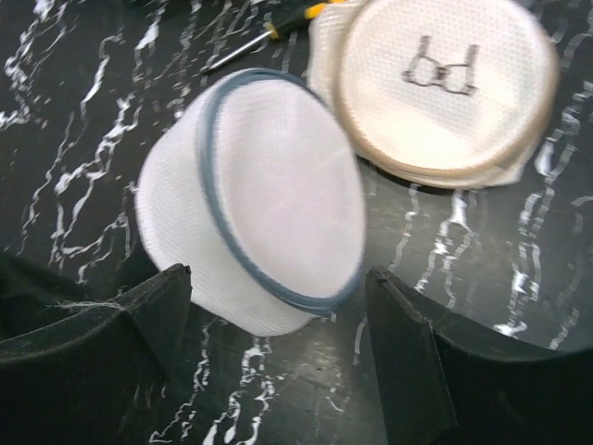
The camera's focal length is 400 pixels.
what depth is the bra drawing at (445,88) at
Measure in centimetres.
31.9 centimetres.

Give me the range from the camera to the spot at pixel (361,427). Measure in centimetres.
32.3 centimetres.

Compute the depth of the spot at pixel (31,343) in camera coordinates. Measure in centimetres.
7.5 centimetres.

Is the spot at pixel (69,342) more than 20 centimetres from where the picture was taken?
No.

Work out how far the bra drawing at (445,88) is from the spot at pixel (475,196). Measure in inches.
3.5 inches.

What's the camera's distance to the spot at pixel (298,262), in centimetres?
26.0 centimetres.

